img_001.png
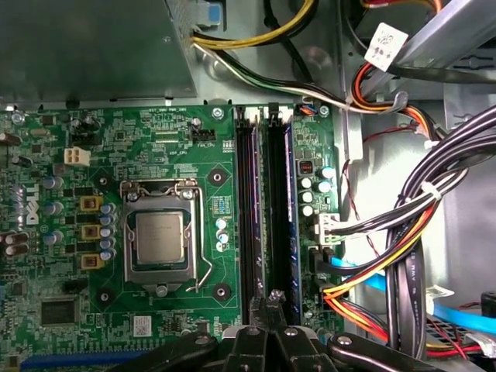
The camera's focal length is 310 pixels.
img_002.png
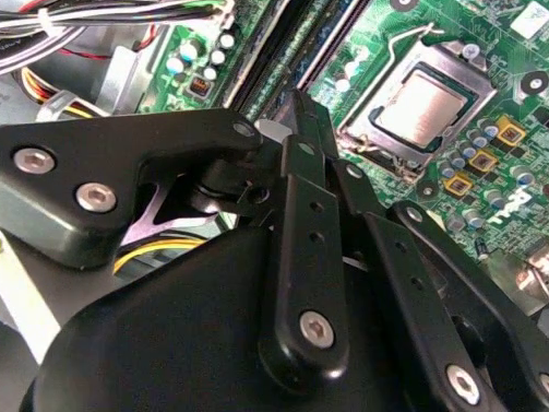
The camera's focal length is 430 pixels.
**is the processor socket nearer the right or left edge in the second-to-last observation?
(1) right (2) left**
(2) left

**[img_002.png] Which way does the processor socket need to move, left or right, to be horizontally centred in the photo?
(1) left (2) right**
(1) left

